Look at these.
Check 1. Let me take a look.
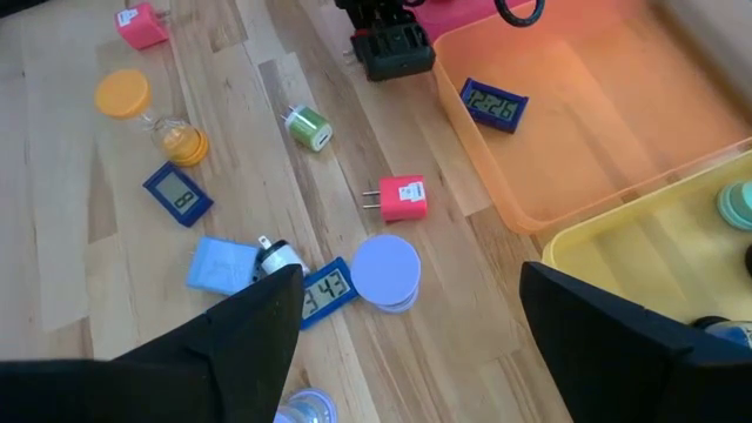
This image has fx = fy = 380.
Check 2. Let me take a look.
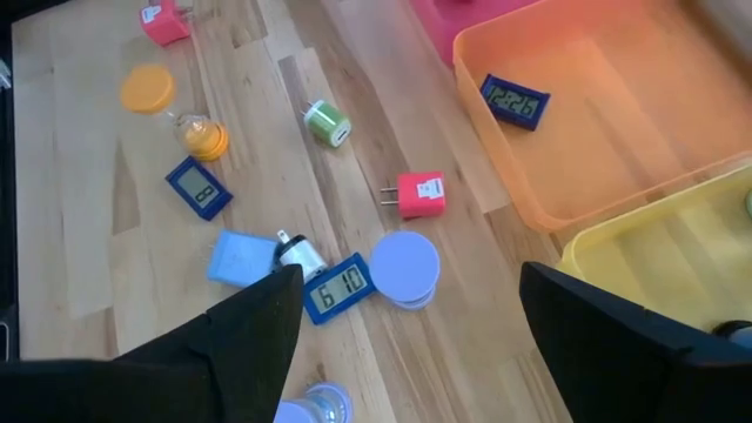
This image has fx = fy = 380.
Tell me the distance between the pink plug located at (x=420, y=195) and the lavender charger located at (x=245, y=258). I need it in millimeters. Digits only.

159

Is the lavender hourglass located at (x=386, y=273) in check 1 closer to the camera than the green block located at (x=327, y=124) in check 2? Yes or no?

Yes

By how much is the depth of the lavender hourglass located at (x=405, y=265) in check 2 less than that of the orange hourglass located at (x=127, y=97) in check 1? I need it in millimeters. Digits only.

64

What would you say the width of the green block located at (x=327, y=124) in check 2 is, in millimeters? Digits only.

43

